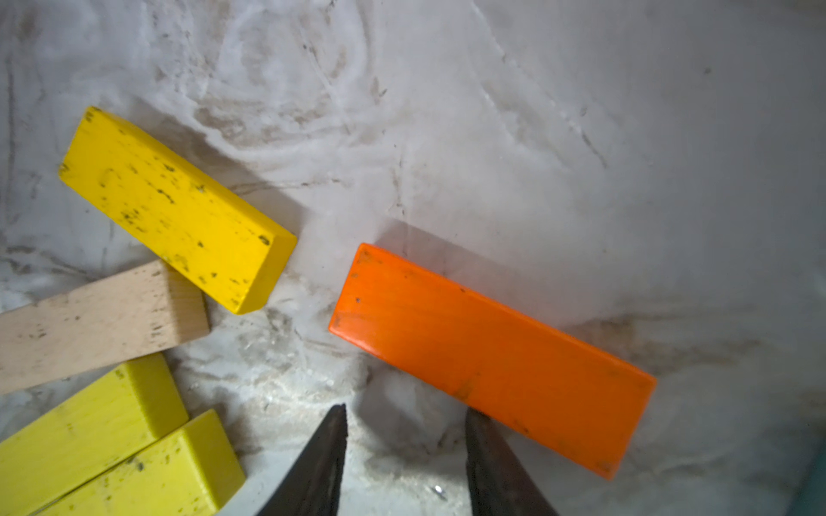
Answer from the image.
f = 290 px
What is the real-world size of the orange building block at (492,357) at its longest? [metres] Best guess, 0.088 metres.
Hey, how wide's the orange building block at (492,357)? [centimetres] My estimate is 2.9 centimetres.
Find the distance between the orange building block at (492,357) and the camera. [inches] I'd estimate 3.2 inches.
